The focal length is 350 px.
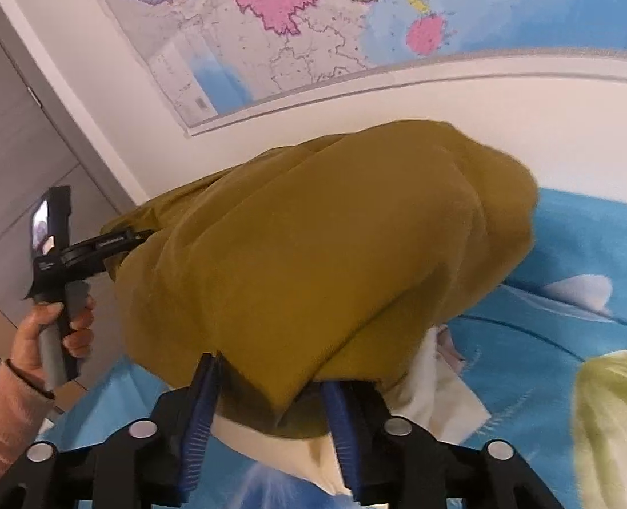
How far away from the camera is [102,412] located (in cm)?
31.9

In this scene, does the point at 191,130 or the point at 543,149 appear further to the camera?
the point at 191,130

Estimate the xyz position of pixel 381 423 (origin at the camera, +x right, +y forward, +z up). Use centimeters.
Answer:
(1.8, 8.0, -4.2)

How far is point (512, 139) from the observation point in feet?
0.734

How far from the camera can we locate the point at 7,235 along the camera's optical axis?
904 mm

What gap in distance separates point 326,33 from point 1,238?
1.281 metres

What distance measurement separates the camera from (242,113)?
446 mm

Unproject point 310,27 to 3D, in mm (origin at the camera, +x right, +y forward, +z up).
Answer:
(4, 275, 208)

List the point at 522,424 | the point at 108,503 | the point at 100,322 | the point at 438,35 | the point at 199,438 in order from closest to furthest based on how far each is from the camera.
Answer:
the point at 108,503, the point at 199,438, the point at 522,424, the point at 438,35, the point at 100,322

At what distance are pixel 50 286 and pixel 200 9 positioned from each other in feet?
1.200

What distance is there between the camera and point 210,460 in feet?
0.754

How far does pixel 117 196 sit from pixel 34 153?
374mm

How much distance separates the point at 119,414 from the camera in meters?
0.308

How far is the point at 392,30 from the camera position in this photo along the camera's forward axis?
0.746ft

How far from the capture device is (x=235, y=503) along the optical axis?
0.195 meters

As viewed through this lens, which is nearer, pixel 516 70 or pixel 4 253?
pixel 516 70

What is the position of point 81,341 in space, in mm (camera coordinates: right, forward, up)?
(-254, 319, -95)

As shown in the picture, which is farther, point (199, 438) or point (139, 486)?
point (199, 438)

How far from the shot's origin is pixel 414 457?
66mm

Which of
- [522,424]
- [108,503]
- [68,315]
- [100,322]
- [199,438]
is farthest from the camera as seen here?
[100,322]

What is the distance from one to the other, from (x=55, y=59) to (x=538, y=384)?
145.0 centimetres

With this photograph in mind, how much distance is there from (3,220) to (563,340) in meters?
1.447

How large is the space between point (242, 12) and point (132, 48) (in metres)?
0.342
